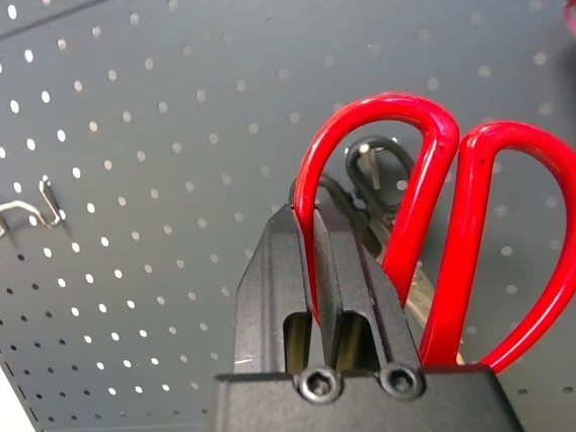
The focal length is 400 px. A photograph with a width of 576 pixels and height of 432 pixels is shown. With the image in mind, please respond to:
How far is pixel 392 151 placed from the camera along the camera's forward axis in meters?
0.195

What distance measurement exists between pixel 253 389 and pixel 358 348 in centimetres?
3.0

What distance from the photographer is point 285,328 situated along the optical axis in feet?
0.260

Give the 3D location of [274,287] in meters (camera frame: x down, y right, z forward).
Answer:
(0.016, -0.003, 0.088)

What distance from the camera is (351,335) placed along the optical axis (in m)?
0.085

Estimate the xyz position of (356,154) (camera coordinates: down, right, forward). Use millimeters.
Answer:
(-31, 34, 199)

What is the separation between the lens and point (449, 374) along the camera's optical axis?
0.064 metres

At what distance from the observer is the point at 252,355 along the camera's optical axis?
7.3 centimetres

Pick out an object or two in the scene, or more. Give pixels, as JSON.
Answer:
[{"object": "free hook", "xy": [15, 205]}]

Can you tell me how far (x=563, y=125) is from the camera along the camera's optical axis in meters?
0.177

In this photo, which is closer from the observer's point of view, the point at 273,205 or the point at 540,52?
the point at 540,52

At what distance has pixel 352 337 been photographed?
0.085 meters

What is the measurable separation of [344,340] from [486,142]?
0.061m

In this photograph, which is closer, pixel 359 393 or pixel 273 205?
pixel 359 393

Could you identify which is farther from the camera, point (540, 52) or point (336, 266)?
point (540, 52)

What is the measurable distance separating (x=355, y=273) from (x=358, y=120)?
47 millimetres

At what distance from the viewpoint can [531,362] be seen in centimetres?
22.0
